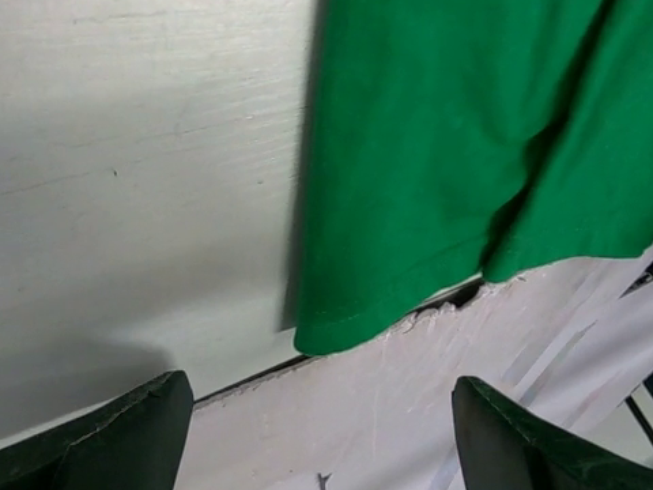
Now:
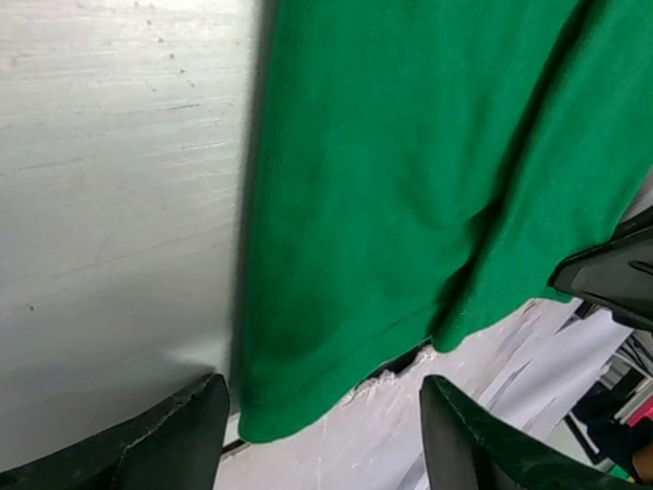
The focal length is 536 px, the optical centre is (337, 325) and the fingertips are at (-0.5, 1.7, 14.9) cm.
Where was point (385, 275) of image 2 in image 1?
[446, 187]
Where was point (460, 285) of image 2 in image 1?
[513, 213]
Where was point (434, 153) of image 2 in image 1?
[501, 42]
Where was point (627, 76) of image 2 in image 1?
out of view
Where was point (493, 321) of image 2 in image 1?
[550, 260]
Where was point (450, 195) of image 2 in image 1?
[517, 103]
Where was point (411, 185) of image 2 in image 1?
[478, 84]
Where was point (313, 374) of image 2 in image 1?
[371, 285]
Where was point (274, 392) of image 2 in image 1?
[332, 297]
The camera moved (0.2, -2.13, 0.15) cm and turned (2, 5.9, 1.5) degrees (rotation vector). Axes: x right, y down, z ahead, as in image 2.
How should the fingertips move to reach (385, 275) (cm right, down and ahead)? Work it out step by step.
Match in image 1: (446, 187)
Lens distortion: small
Without the rotation = (446, 187) rotated by (-2, -5.9, -1.5) degrees = (386, 207)
Disparity in y = 207 − 275 = -68 px
Pixels from centre = 207 − 325 = -118 px
Depth = (focal length × move down − pixels from centre × move ahead) / disparity = (536 × (-2.13) − (-118) × 0.15) / (-68) = (-1141.68 − (-17.7)) / (-68) = -1123.98 / (-68) = 16.5 cm
Right of the camera = (x − centre x) × depth / focal length = (385 − 337) × 16.5 / 536 = 1.5 cm
Down from the camera = (y − centre y) × depth / focal length = (275 − 325) × 16.5 / 536 = -1.5 cm
Offset = (right, down, depth) − fingertips = (1.5, -1.5, 16.5) − (-0.5, 1.7, 14.9) = (2.0, -3.2, 1.6) cm
Between the fingers? no
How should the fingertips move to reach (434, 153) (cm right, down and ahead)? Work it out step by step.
Match in image 1: (501, 42)
Lens distortion: small
Without the rotation = (501, 42) rotated by (-2, -5.9, -1.5) degrees = (433, 69)
Disparity in y = 69 − 153 = -84 px
Pixels from centre = 69 − 325 = -256 px
Depth = (focal length × move down − pixels from centre × move ahead) / disparity = (536 × (-2.13) − (-256) × 0.15) / (-84) = (-1141.68 − (-38.4)) / (-84) = -1103.28 / (-84) = 13.1 cm
Right of the camera = (x − centre x) × depth / focal length = (434 − 337) × 13.1 / 536 = 2.4 cm
Down from the camera = (y − centre y) × depth / focal length = (153 − 325) × 13.1 / 536 = -4.2 cm
Offset = (right, down, depth) − fingertips = (2.4, -4.2, 13.1) − (-0.5, 1.7, 14.9) = (2.9, -5.9, -1.8) cm
Between the fingers? no
